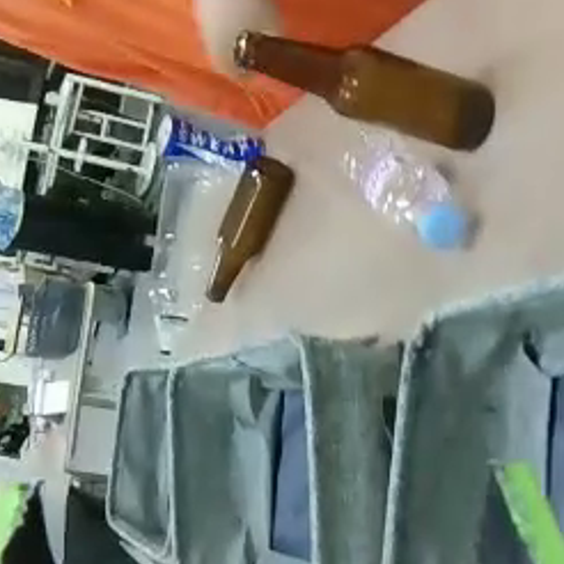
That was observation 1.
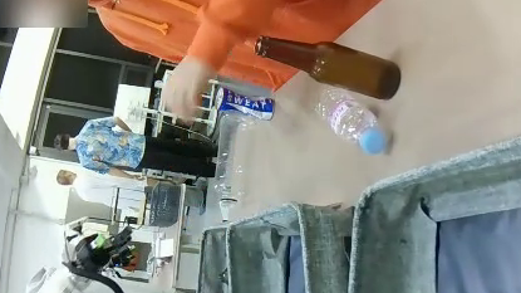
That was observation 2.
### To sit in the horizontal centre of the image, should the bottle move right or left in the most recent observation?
left

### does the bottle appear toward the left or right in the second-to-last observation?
right

